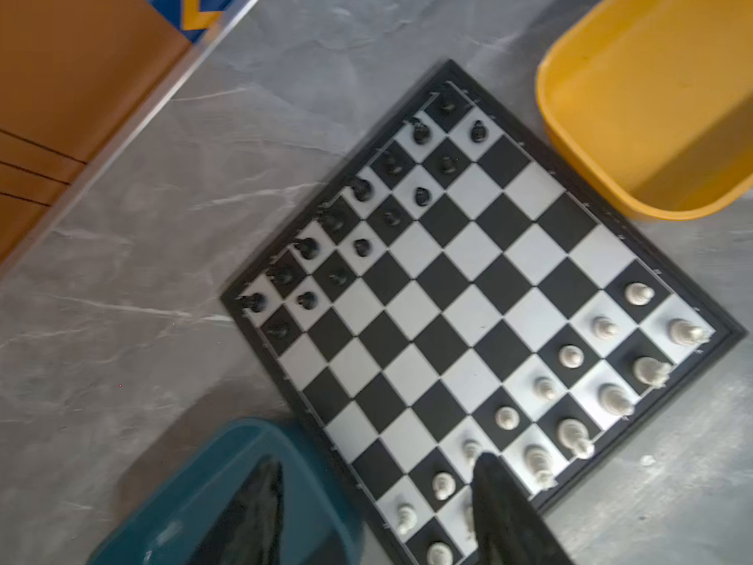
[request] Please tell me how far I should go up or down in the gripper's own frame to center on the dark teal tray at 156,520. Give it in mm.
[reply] 314 mm down
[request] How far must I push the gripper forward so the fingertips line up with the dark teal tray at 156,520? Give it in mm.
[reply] 186 mm
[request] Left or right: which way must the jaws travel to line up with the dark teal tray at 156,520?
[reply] left
